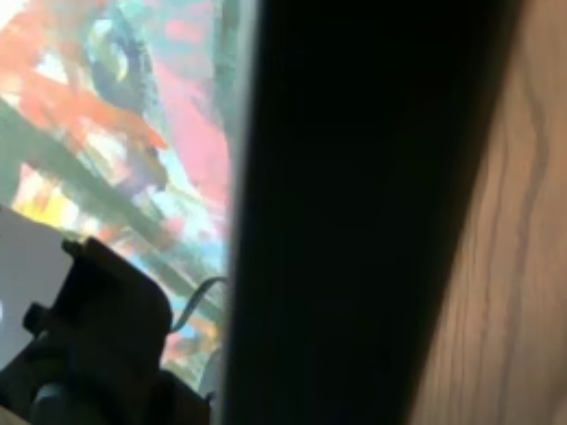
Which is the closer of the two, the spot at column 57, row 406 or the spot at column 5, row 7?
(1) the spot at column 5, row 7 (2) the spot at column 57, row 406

2

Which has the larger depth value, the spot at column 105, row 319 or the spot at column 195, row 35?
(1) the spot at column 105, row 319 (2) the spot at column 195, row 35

2

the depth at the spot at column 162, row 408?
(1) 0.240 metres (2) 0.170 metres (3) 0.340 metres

3

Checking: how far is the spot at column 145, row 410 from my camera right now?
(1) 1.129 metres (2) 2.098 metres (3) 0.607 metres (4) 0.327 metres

4

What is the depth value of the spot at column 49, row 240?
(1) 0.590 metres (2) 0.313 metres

2

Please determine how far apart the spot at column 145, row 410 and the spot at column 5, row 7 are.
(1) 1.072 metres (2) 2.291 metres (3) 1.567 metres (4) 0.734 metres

4

